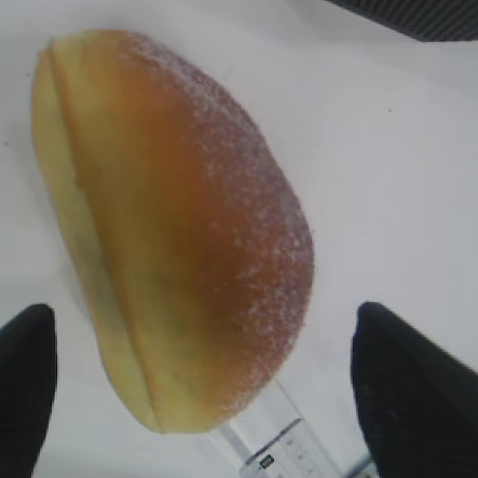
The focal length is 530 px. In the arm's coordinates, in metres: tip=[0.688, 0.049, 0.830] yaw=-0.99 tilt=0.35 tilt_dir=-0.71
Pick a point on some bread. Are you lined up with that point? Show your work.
Bread: pixel (181, 221)
Spot straight below the gripper: (200, 333)
Offset right in the picture ≈ -0.004 m
Offset up in the picture ≈ 0.028 m
Picture right, in the arm's axes = (cos(yaw), sin(yaw)) = (cos(-0.99), sin(-0.99)) = (0.549, -0.836)
Picture up, in the arm's axes = (-sin(yaw), cos(yaw)) = (0.836, 0.549)
Move = offset right · picture right + offset up · picture up = -0.004 · (0.549, -0.836) + 0.028 · (0.836, 0.549) = (0.021, 0.019) m
New position = tip + move = (0.688, 0.049) + (0.021, 0.019) = (0.709, 0.068) m
Length of the move = √(0.021² + 0.019²) = 0.028 m
Lined up (within 0.02 m)? 0.028 ≥ 0.02, so no
